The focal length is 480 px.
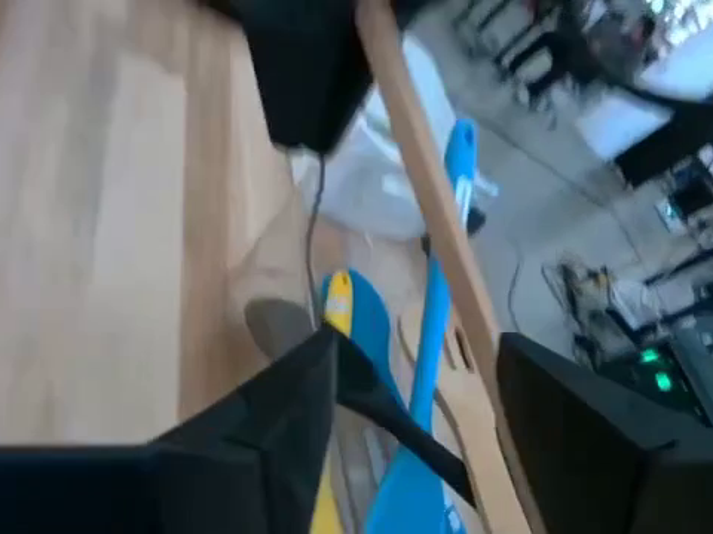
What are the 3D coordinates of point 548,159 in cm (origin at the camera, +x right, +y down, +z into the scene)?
(179.4, -100.3, 444.5)

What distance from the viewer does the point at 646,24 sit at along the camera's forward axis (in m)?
4.519

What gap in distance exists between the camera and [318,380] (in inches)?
3.36

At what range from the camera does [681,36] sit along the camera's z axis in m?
4.781

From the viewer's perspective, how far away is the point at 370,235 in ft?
1.313

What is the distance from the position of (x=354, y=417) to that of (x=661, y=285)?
3.667 m

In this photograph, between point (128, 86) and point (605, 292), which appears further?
point (605, 292)

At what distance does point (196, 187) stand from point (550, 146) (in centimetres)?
501.5

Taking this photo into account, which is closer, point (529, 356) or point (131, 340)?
point (529, 356)

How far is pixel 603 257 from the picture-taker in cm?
400.9

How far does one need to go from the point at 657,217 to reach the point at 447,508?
5434mm

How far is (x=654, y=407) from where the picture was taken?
66mm

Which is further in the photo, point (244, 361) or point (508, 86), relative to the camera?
point (508, 86)

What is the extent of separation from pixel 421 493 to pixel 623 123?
20.157ft

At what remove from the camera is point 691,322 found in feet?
8.790

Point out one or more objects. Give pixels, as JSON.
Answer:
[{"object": "spatula", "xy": [418, 163]}]

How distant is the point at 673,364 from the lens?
2337 mm

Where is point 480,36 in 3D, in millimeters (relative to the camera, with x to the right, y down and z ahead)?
(1255, -2333, 4839)
